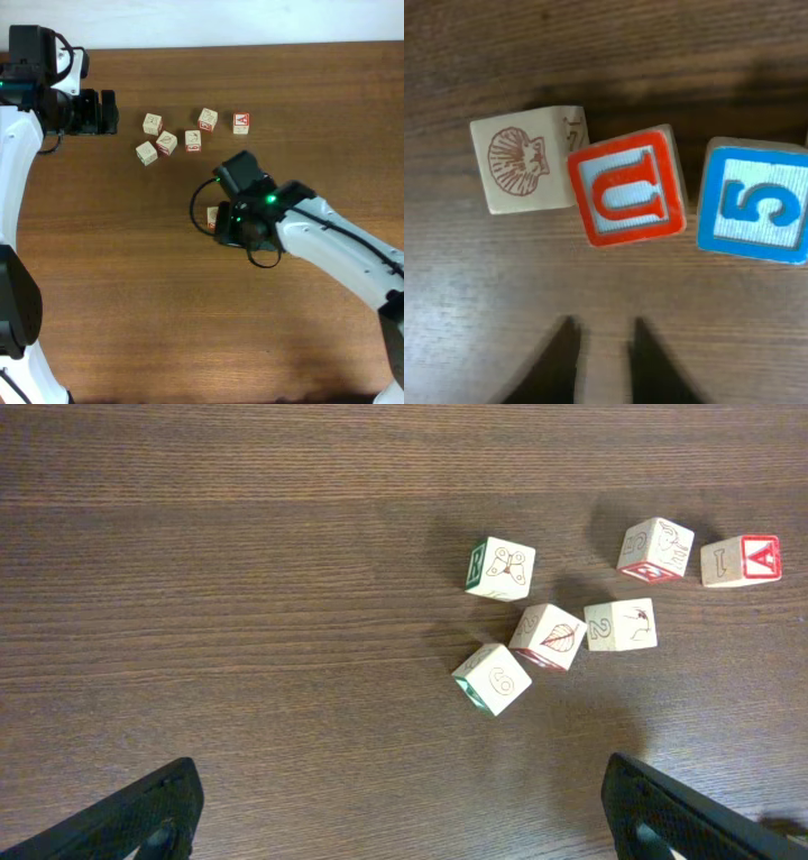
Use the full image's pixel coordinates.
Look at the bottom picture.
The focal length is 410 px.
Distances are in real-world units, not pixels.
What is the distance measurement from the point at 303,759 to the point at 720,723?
0.295 metres

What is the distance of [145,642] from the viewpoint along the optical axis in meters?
0.236

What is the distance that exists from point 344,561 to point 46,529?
168 mm

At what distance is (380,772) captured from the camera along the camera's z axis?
254 mm

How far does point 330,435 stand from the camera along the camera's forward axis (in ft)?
0.852

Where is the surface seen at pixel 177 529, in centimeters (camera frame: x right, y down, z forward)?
(-13.5, -6.1, 24.2)

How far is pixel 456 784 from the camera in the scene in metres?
0.261

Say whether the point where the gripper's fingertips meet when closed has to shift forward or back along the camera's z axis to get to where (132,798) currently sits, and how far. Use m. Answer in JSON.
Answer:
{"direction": "back", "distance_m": 0.023}

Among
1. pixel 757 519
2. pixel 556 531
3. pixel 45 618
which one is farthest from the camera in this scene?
pixel 757 519

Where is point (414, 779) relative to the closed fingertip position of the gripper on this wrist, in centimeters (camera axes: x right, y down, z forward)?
(0.7, 5.8, 16.2)

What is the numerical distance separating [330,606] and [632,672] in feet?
0.698

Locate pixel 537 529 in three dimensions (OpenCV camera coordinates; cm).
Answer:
(9.0, -7.0, 28.0)

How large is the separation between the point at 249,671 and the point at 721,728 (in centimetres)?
33.1

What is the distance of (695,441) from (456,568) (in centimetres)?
21.5

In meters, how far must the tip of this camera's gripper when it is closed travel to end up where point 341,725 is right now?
0.162

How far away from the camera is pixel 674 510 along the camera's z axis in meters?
0.299

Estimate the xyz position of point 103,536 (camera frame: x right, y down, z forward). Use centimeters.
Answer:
(-17.4, -5.6, 23.5)

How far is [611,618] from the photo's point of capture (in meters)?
0.254

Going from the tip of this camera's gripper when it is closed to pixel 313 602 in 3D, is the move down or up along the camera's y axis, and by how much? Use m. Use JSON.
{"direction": "up", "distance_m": 0.053}

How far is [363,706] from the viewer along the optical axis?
25.4cm

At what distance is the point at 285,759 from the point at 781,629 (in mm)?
372

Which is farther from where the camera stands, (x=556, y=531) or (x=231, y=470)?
(x=556, y=531)

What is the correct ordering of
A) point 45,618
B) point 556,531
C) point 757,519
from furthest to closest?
point 757,519 → point 556,531 → point 45,618

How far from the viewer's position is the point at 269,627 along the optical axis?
0.812ft

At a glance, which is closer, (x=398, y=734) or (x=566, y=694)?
(x=398, y=734)

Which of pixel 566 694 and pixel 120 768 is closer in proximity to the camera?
pixel 120 768

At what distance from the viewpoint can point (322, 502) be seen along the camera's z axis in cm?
25.7
